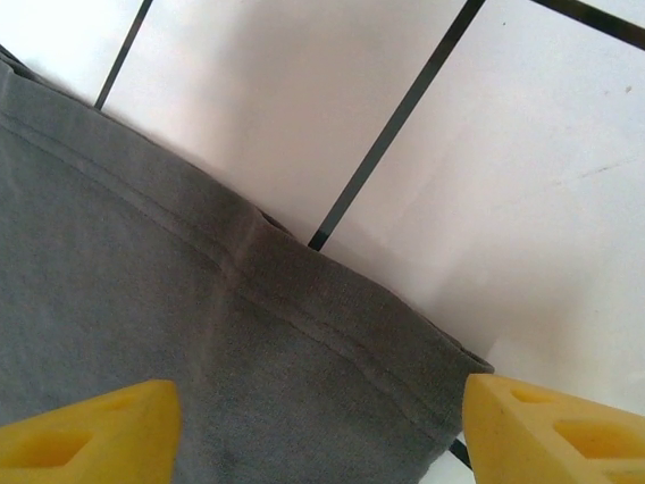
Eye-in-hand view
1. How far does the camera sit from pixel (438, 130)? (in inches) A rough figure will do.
Around 4in
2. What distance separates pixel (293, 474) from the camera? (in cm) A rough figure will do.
Around 13cm
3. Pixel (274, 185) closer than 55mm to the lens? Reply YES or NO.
NO
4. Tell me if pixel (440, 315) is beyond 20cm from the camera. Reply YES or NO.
NO
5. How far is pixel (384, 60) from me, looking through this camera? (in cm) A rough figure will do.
Around 12cm
